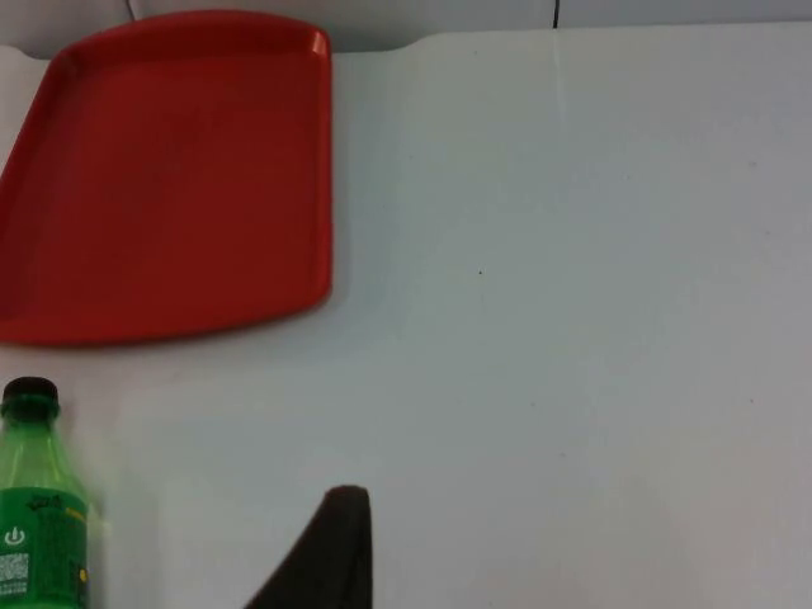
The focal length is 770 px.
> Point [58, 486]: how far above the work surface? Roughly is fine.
4 cm.
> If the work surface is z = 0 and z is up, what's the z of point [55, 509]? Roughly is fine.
4 cm.
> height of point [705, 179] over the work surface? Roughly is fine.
0 cm.
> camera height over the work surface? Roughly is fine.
39 cm.
